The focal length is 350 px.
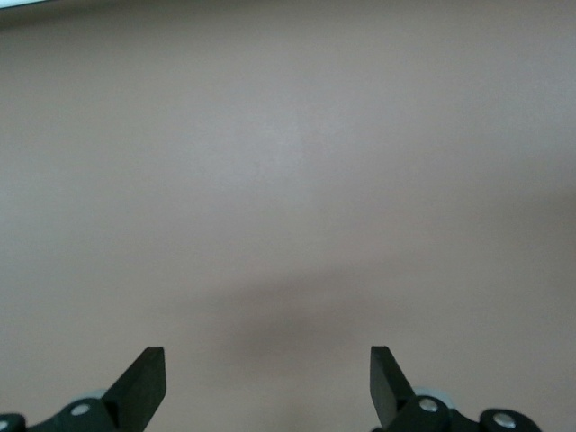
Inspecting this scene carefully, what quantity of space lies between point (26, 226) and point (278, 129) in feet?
1.53

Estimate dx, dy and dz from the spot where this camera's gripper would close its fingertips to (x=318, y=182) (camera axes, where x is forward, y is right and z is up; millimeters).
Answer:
(433, 57, 127)

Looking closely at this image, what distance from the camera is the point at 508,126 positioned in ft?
1.94

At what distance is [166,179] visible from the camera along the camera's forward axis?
0.59 metres

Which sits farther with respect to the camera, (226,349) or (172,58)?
(226,349)

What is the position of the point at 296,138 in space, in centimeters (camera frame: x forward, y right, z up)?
(59.1, 1.0, 13.8)

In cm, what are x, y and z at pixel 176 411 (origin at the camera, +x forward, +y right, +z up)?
(62.5, -20.6, -34.6)

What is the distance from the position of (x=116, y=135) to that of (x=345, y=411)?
2.067 ft

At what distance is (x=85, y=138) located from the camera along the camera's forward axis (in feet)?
1.93

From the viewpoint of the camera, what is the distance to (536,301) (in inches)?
24.20

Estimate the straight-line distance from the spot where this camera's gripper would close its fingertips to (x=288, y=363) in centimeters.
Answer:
49.5

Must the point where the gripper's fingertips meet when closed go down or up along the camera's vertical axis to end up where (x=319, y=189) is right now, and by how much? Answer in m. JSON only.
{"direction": "up", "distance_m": 0.114}

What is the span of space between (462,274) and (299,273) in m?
0.29

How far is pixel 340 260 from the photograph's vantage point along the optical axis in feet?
1.99

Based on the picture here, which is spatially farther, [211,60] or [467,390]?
[467,390]

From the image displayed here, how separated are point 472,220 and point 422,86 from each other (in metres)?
0.24

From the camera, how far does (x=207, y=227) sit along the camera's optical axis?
1.975ft

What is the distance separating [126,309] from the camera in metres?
0.61

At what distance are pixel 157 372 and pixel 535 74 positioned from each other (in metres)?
0.72

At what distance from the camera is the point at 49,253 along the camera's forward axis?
602mm

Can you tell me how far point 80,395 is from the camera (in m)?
0.62

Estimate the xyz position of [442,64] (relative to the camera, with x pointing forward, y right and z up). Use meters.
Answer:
(0.583, 0.255, 0.262)

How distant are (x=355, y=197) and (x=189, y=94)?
32.9 cm

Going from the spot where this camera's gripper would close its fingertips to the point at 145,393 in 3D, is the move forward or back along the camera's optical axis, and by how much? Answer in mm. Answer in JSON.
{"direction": "back", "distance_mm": 34}
